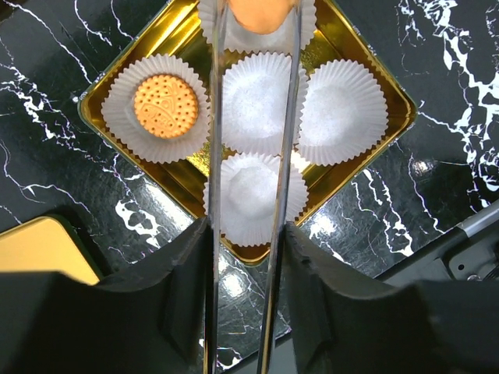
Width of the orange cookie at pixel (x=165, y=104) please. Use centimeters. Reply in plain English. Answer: The real-world width of the orange cookie at pixel (x=165, y=104) is close to 5 cm.
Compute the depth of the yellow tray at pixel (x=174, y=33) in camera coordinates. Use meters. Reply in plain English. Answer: From the viewpoint of this photo, the yellow tray at pixel (x=174, y=33) is 0.22 m away.
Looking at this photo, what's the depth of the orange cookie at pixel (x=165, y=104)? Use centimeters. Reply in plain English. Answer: The depth of the orange cookie at pixel (x=165, y=104) is 23 cm.
